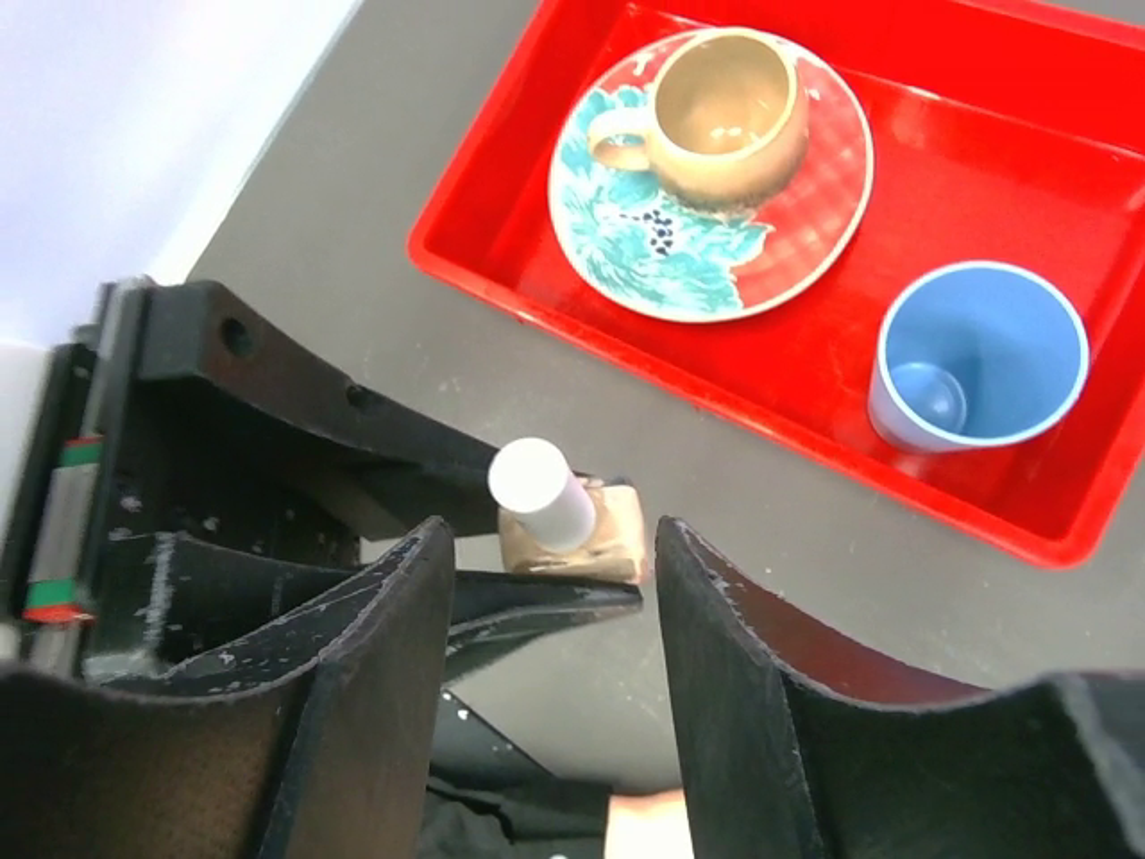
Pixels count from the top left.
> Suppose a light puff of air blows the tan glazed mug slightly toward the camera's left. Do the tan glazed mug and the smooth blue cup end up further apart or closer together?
Further apart.
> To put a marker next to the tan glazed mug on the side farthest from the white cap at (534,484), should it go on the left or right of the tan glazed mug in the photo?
Right.
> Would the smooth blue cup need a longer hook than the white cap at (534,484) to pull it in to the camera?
Yes.
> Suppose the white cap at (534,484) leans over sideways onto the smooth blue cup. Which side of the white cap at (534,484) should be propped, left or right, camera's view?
Right.
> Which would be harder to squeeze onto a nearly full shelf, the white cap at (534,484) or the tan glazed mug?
The tan glazed mug.
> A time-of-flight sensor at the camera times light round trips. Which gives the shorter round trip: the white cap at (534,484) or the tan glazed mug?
The white cap.
